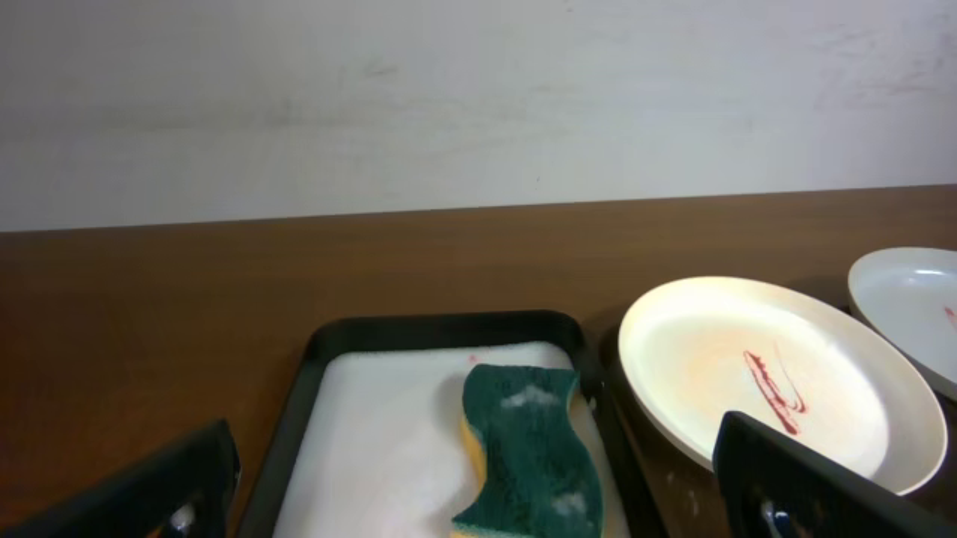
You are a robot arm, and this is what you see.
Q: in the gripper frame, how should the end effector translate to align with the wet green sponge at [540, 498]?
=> Right 2.9 cm; down 12.5 cm.
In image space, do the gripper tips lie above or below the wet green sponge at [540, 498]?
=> Above.
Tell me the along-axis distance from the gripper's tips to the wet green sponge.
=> 8.7 cm.
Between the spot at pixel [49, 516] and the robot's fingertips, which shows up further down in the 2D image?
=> The spot at pixel [49, 516].
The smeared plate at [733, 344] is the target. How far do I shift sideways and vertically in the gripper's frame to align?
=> Right 18.6 cm; down 13.2 cm.
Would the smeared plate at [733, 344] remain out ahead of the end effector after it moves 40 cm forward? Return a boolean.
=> False
